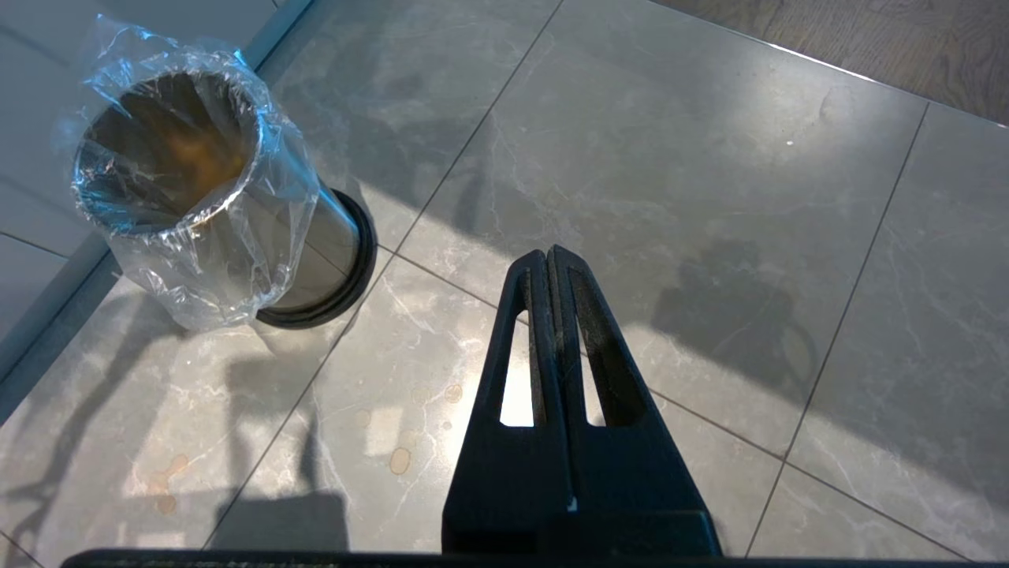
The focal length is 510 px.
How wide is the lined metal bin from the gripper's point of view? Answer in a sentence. The estimated width of the lined metal bin is 0.22 m.
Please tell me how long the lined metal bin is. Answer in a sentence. In real life, the lined metal bin is about 0.35 m long.
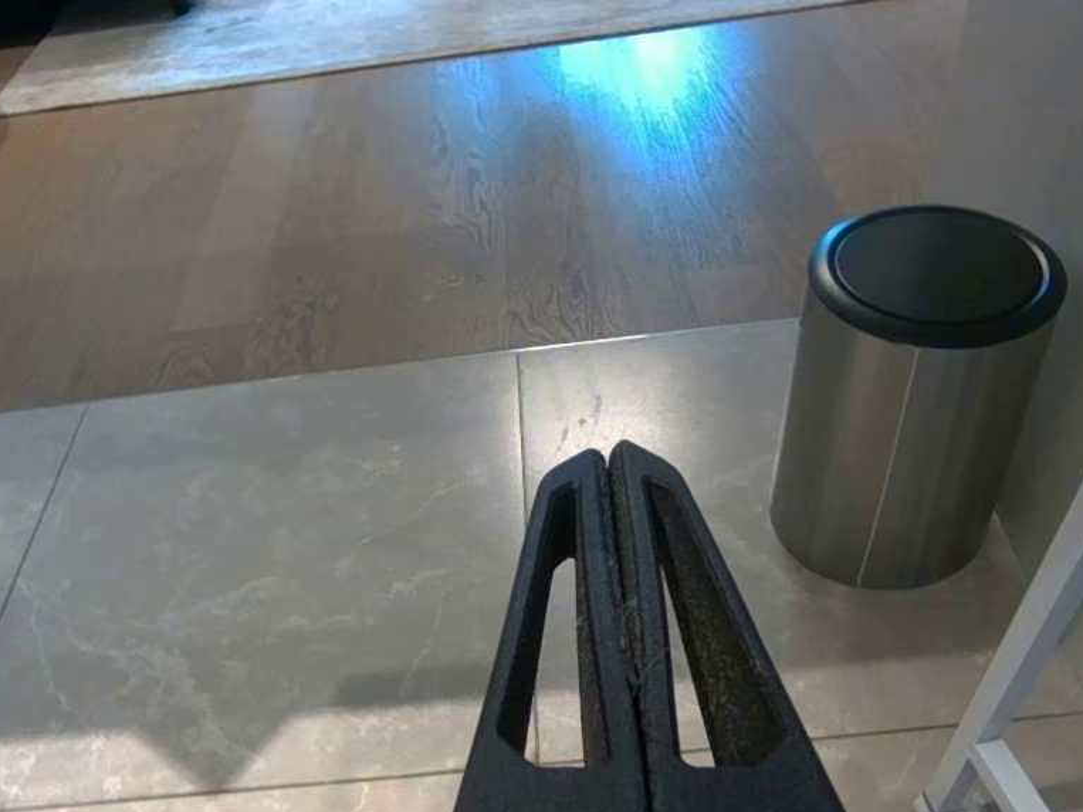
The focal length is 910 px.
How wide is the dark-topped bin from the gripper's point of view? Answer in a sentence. The estimated width of the dark-topped bin is 0.21 m.
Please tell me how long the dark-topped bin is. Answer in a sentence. In real life, the dark-topped bin is about 0.37 m long.
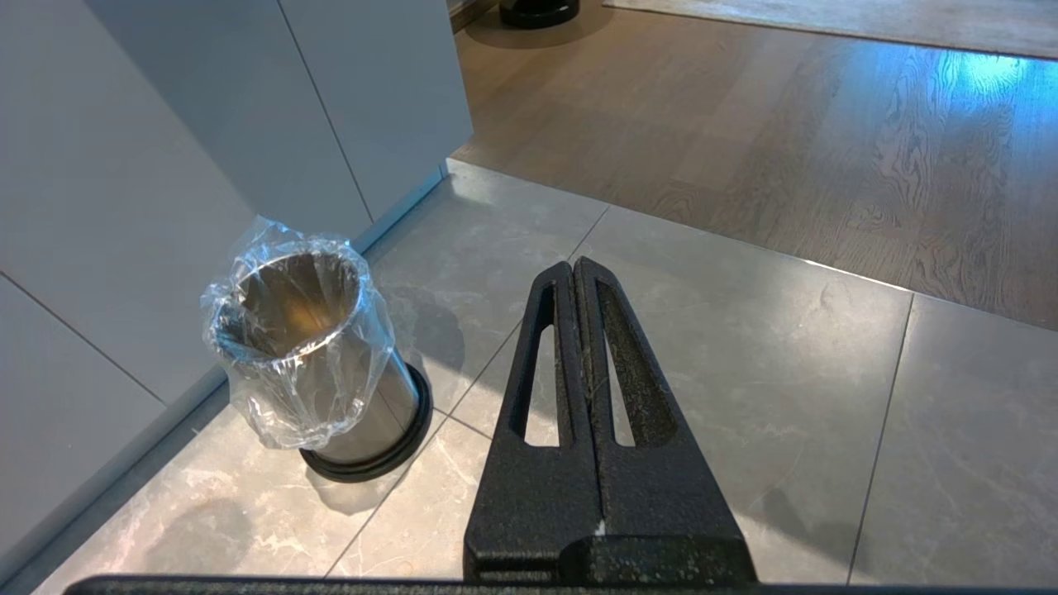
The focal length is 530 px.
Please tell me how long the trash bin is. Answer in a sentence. In real life, the trash bin is about 0.41 m long.
